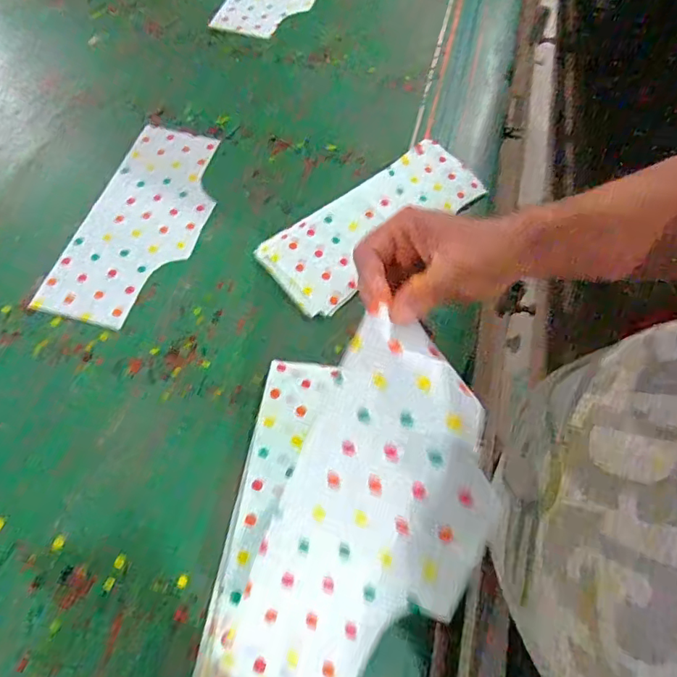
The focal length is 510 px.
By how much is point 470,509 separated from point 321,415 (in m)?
0.121

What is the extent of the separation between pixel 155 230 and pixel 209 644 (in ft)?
1.387

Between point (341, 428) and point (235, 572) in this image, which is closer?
point (341, 428)

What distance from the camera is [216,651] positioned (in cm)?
44.6

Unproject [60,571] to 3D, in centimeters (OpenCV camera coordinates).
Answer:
(-22.9, 18.6, 46.8)

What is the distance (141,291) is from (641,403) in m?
0.497

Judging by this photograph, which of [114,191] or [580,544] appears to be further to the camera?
[114,191]

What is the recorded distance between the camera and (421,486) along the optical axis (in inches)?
14.42

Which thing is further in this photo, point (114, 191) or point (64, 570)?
point (114, 191)

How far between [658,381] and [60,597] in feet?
1.572

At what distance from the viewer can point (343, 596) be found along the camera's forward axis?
1.306 feet

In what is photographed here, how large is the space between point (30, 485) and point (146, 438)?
0.099 meters

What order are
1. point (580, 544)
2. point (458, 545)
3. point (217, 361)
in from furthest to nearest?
point (217, 361) > point (458, 545) > point (580, 544)

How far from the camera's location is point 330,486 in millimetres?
394

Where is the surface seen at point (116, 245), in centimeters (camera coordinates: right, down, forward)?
(-26.3, -11.5, 60.2)

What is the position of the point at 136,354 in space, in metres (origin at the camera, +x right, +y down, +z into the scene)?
(-0.212, 0.011, 0.554)

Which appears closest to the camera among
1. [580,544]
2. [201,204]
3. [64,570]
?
[580,544]

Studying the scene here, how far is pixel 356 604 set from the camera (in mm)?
395

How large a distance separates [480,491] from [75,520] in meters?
0.356

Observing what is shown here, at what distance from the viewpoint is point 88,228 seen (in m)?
0.609

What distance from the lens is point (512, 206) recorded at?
66.8cm

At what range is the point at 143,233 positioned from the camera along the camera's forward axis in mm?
611

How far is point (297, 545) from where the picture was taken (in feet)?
1.335
